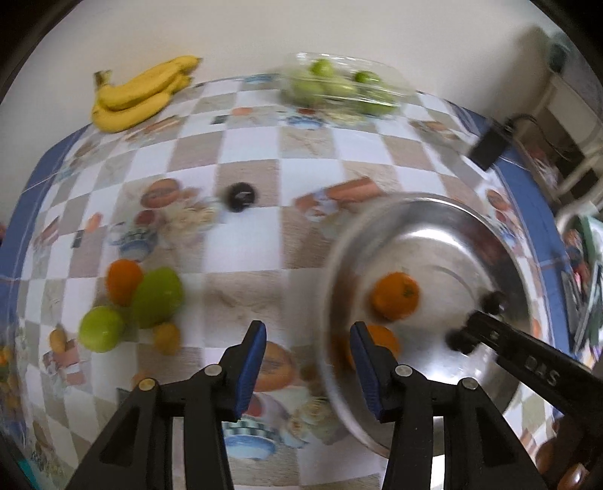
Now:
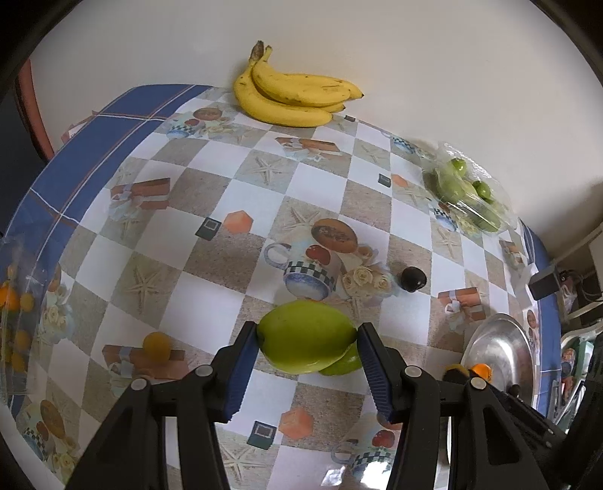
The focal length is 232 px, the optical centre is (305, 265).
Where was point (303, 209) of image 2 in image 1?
[136, 186]
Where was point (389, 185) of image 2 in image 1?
[224, 120]
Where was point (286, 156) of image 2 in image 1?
[128, 150]
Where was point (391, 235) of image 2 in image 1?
[220, 165]
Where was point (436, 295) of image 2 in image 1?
[290, 203]
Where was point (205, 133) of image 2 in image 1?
[80, 167]
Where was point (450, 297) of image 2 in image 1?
[316, 199]
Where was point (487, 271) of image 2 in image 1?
[389, 155]
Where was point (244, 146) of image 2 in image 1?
[101, 161]
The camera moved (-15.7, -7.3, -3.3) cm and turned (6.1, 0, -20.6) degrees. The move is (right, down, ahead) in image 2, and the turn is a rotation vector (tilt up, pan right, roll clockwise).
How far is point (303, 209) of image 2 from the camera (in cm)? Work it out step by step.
In image 1: (136, 186)
Lens distortion: too large to triangulate
Estimated depth ≈ 25.4 cm
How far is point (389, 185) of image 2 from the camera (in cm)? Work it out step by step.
In image 1: (224, 120)
Lens distortion: too large to triangulate
Estimated depth ≈ 30.5 cm
